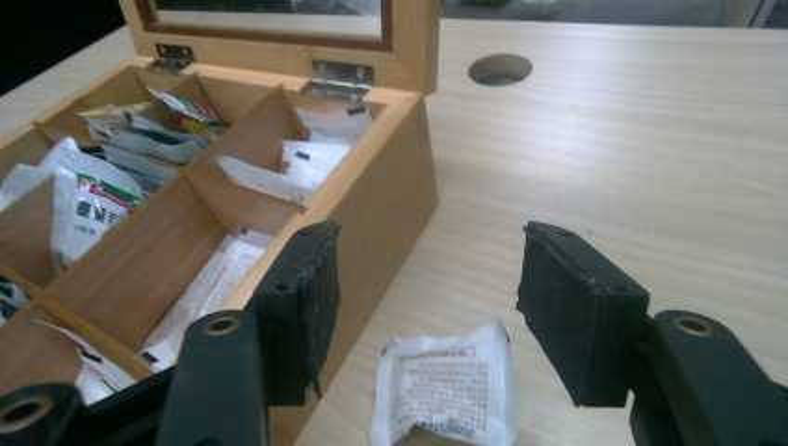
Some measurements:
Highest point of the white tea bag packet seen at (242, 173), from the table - 3.0 inches.
